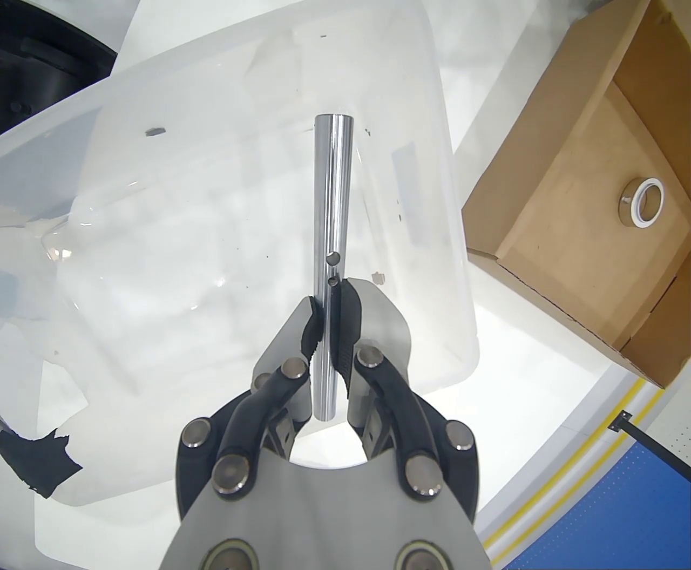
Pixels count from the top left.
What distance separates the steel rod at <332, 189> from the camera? 4.2 inches
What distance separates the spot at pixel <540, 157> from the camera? 6.2 inches
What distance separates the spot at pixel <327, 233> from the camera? 4.5 inches
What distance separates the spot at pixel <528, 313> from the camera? 11.1 inches
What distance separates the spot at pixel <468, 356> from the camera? 11.1 inches
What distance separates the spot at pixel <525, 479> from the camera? 56.9 inches
